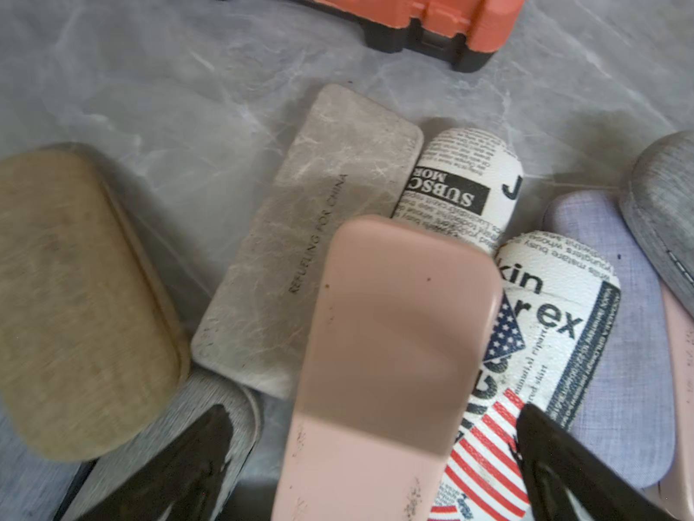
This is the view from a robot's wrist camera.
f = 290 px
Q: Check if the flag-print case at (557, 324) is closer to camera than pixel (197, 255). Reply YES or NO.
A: YES
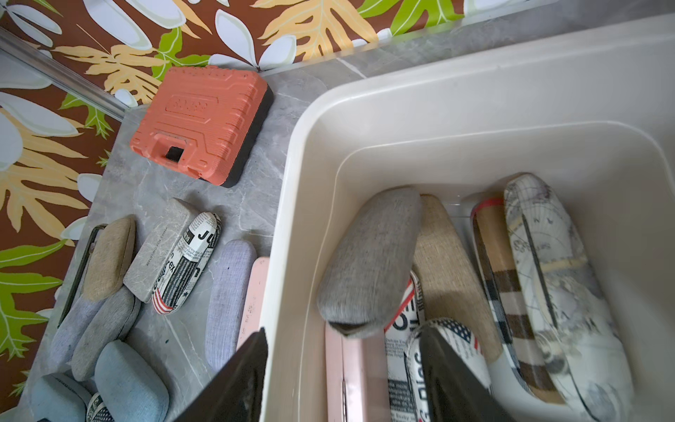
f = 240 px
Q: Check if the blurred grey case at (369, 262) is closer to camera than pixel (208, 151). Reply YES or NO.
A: YES
